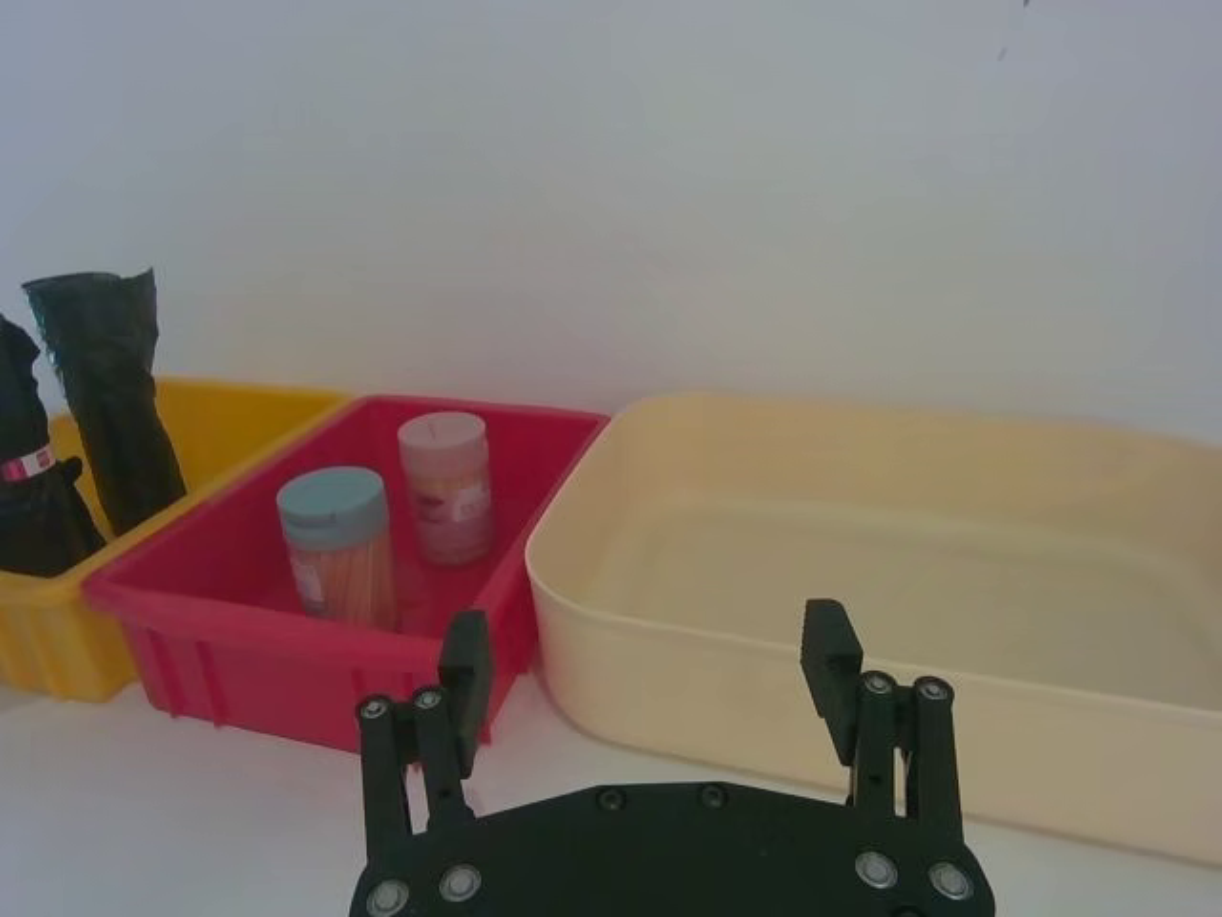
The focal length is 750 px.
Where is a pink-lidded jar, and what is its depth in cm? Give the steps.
Location: (443, 447)
Endpoints: (438, 414), (463, 563)
Apparent size = sqrt((463 - 438)**2 + (563 - 414)**2) = 151 px
Physical size ~ 8.5 cm
Depth = focal length * physical size / apparent size = 750 * 8.5 / 151 = 42.2 cm
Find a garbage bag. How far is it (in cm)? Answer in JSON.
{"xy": [96, 316], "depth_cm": 35.7}
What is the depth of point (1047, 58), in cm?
38.2
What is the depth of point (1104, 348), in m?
0.434
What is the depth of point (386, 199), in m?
0.528
